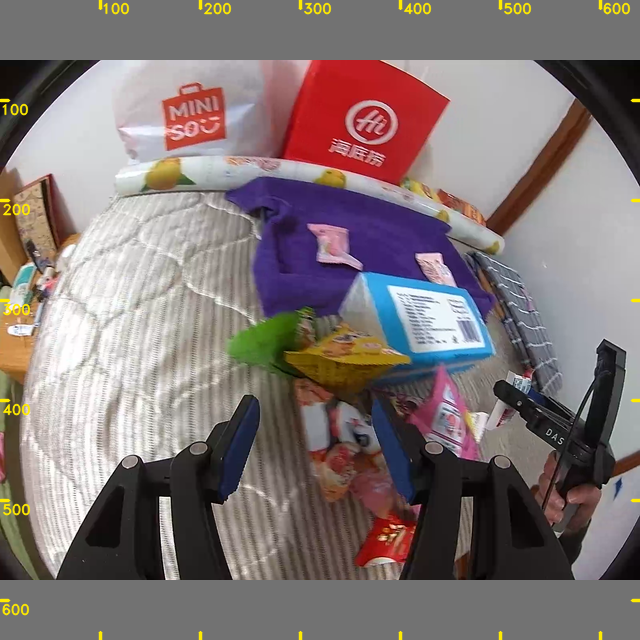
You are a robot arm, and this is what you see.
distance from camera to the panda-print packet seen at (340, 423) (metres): 0.137
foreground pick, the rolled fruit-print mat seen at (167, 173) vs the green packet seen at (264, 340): green packet
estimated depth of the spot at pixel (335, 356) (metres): 0.144
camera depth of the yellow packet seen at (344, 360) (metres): 0.141
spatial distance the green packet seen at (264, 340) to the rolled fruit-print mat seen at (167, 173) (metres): 0.290
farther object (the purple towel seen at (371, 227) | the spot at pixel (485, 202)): spot at pixel (485, 202)
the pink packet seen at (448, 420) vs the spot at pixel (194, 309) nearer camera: pink packet seen at (448, 420)
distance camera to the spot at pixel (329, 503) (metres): 0.153
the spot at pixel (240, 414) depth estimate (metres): 0.096
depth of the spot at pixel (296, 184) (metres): 0.302
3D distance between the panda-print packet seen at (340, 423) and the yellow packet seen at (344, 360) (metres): 0.037
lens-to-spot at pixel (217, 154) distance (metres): 0.254
